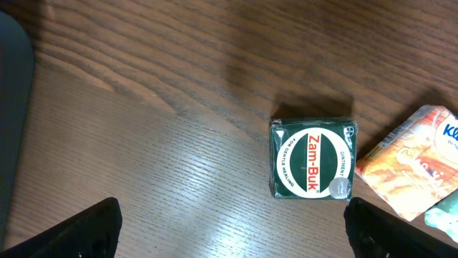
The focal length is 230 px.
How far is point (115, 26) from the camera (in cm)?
19.6
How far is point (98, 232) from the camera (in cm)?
8.4
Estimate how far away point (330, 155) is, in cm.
17.2
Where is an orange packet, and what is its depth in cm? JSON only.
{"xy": [408, 169], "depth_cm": 16.6}
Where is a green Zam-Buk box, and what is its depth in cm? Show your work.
Location: (313, 142)
Endpoints: (271, 157), (355, 159)
Size in pixels = √((355 − 271)² + (159 − 157)²) = 84 px
Real size ≈ 6.2 cm
Distance = focal length × real size / size in pixels = 230 × 6.2 / 84 = 17.0 cm
